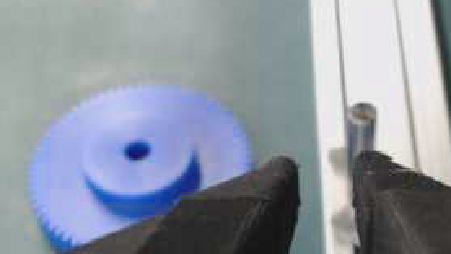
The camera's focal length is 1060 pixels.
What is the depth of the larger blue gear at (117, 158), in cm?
47.8
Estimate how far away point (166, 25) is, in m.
0.55
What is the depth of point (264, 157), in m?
0.49
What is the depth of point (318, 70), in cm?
50.2
